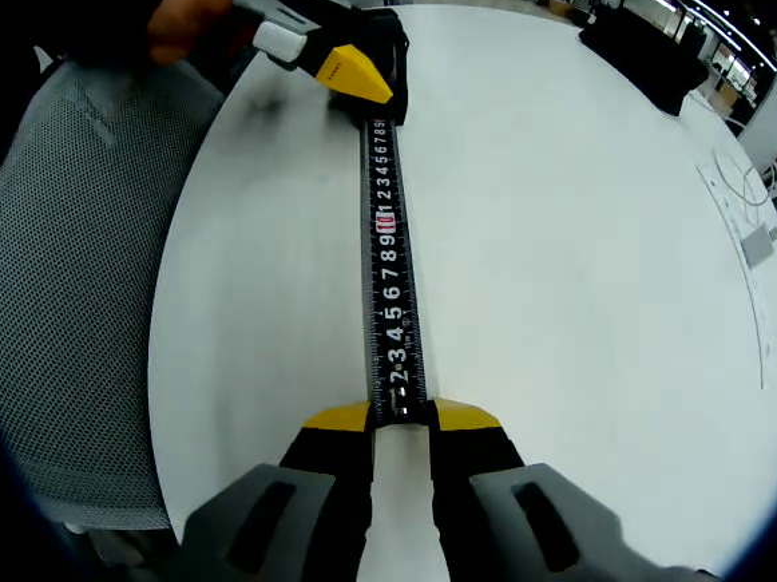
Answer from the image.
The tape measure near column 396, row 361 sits 4.8 in from the camera.
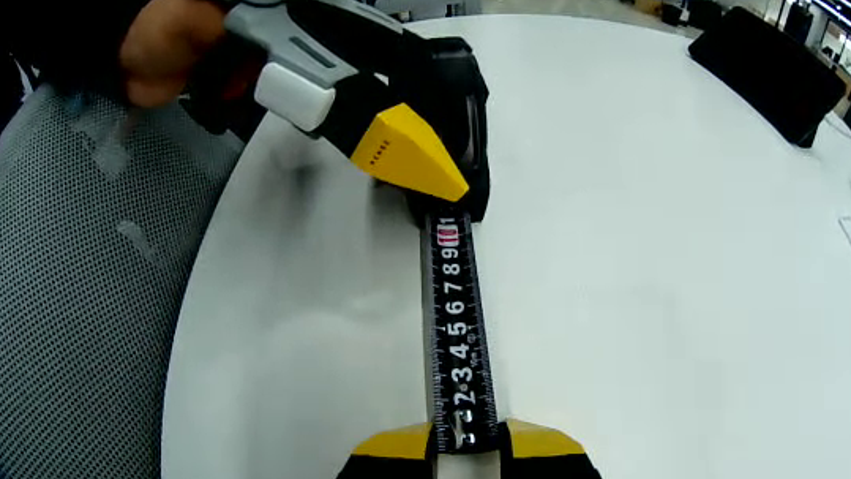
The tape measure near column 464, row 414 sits 4.5 in from the camera.
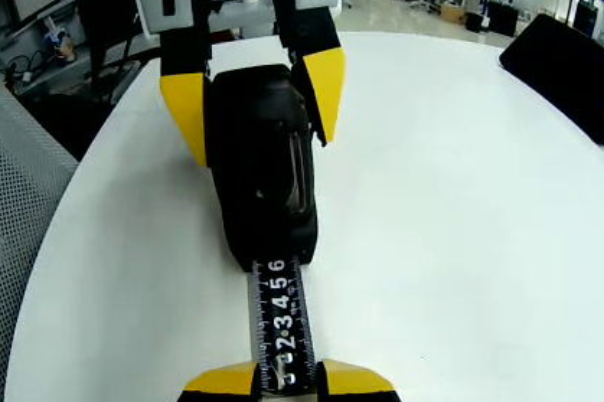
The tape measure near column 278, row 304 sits 5.3 in from the camera.
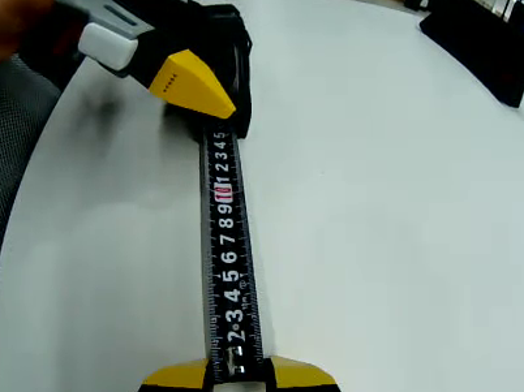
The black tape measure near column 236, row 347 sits 4.6 in from the camera.
